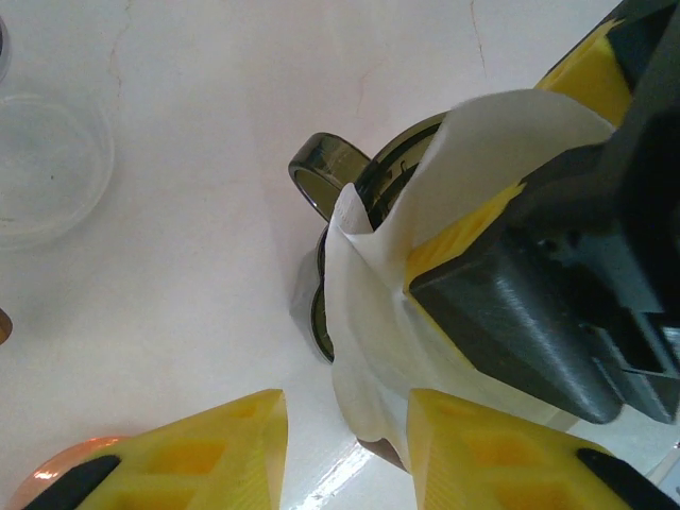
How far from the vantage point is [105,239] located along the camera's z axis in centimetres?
25.3

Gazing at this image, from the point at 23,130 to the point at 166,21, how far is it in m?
0.114

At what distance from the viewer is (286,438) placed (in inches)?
3.71

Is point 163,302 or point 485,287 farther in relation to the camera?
point 163,302

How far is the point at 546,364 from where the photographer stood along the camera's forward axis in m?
0.091

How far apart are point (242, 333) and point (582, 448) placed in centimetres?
22.3

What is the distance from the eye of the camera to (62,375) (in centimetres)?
23.9

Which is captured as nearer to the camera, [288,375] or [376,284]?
[376,284]

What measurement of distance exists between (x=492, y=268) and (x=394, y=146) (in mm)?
54

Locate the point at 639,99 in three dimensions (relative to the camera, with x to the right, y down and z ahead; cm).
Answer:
(5.1, -2.7, 7.1)

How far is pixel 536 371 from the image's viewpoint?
0.317ft

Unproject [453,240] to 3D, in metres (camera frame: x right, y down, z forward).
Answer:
(0.026, -0.003, 0.096)

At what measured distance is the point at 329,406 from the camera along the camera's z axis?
268mm

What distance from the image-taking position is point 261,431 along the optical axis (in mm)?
71

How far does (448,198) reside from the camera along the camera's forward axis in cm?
10.9

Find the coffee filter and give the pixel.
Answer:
(372, 352)

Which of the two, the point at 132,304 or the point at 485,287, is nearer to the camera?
the point at 485,287

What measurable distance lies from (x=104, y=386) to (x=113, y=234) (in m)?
0.090
